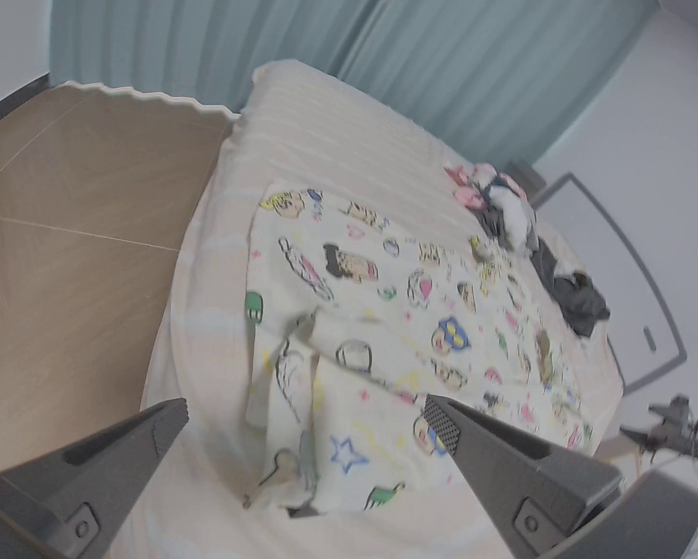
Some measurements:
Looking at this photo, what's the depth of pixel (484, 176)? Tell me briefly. Depth: 70.9 centimeters.
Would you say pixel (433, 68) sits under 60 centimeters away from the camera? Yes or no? No.
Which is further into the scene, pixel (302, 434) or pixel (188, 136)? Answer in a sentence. I think pixel (188, 136).
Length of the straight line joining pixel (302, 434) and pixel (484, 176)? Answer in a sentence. It comes to 83.6 centimeters.
